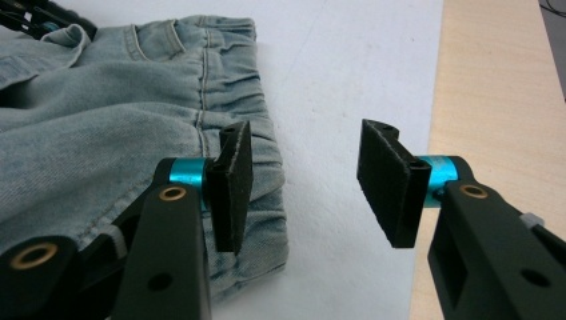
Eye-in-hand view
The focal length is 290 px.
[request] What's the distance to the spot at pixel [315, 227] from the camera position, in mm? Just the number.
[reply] 180
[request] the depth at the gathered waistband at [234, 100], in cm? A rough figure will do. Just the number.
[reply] 22
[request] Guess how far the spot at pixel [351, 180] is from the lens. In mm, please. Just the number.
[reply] 198
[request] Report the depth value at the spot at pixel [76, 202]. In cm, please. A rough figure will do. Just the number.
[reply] 17
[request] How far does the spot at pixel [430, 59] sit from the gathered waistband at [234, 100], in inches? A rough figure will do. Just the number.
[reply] 7
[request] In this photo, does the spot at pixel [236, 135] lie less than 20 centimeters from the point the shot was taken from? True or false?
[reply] true
